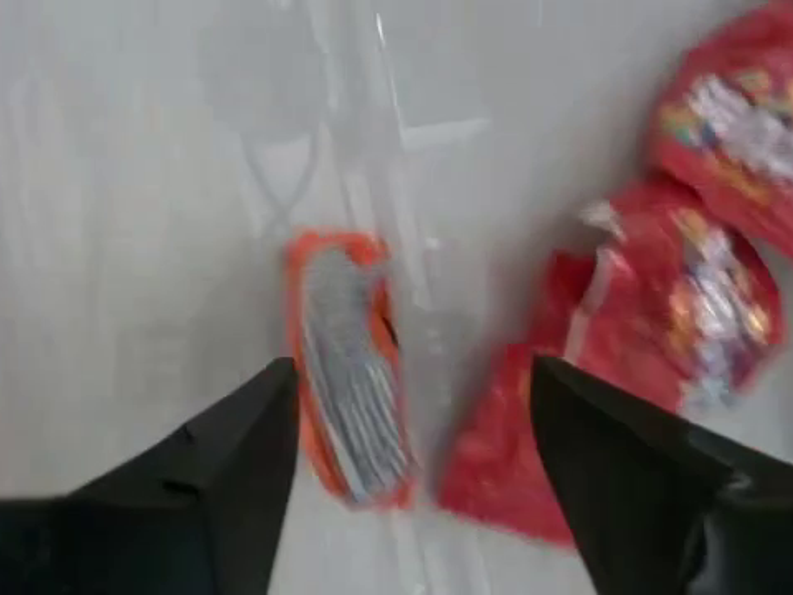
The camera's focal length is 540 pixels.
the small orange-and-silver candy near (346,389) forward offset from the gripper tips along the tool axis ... 2.4 cm
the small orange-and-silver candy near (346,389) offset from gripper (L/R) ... left 1.7 cm
